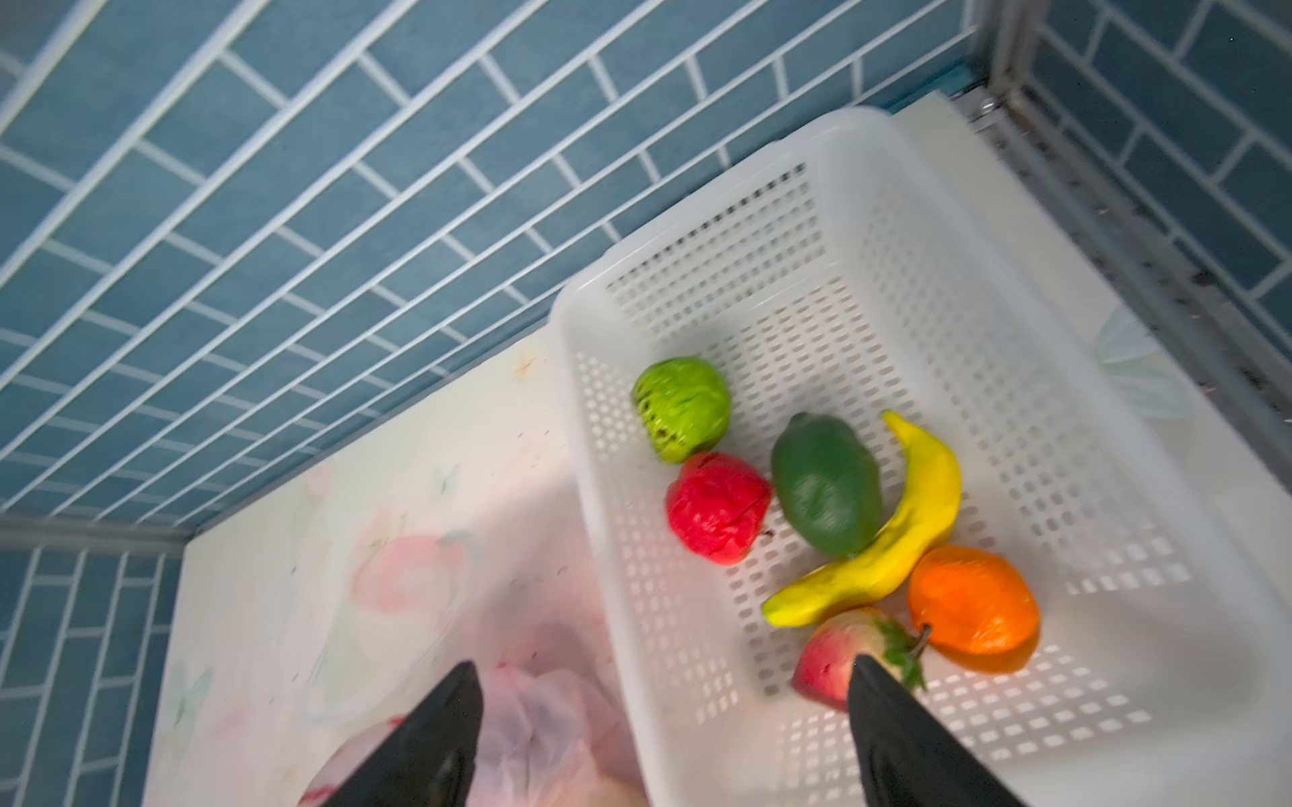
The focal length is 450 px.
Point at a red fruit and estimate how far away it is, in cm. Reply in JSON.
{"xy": [720, 494], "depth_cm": 29.7}
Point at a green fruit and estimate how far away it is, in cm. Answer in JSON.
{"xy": [679, 393], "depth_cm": 32.6}
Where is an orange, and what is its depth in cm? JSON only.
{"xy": [971, 595], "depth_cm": 23.8}
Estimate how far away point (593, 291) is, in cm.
36.0
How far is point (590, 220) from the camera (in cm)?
45.4
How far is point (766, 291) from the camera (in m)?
0.391
